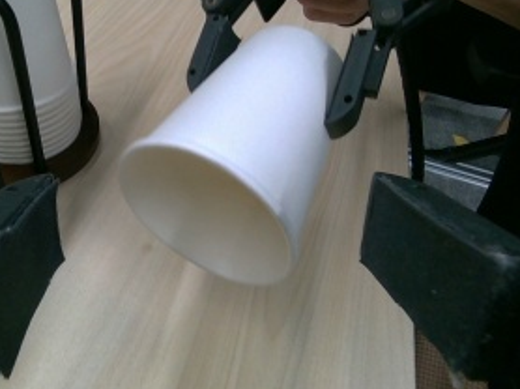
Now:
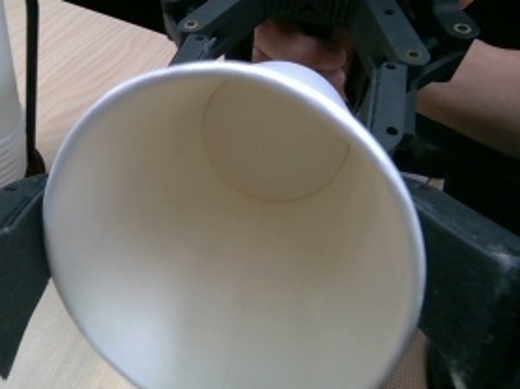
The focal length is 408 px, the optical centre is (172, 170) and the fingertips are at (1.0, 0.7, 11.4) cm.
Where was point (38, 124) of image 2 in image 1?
[89, 77]
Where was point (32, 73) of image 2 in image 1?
[79, 30]
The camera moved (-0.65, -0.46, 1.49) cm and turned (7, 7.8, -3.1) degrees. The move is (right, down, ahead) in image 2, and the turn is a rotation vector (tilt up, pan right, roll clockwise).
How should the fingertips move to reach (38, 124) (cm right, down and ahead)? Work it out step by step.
Match in image 1: (89, 77)
Lens distortion: small
Without the rotation = (89, 77) rotated by (-7, -7.8, 3.1) degrees = (36, 120)
Shift in y = 120 - 124 = -4 px, too small to triangulate
Depth by eye ≈ 32.4 cm
Right of the camera = (x - centre x) * depth / focal length = (38 - 172) * 32.4 / 408 = -10.6 cm
Down from the camera = (y - centre y) * depth / focal length = (124 - 170) * 32.4 / 408 = -3.7 cm
Offset = (right, down, depth) - fingertips = (-10.6, -3.7, 32.4) - (1.0, 0.7, 11.4) = (-11.6, -4.4, 21.0) cm
Between the fingers? no
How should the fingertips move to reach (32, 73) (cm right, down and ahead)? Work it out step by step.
Match in image 1: (79, 30)
Lens distortion: small
Without the rotation = (79, 30) rotated by (-7, -7.8, 3.1) degrees = (29, 73)
Shift in x = 29 - 32 = -3 px, too small to triangulate
Depth by eye ≈ 23.7 cm
Right of the camera = (x - centre x) * depth / focal length = (32 - 172) * 23.7 / 408 = -8.1 cm
Down from the camera = (y - centre y) * depth / focal length = (73 - 170) * 23.7 / 408 = -5.6 cm
Offset = (right, down, depth) - fingertips = (-8.1, -5.6, 23.7) - (1.0, 0.7, 11.4) = (-9.1, -6.3, 12.3) cm
Between the fingers? no
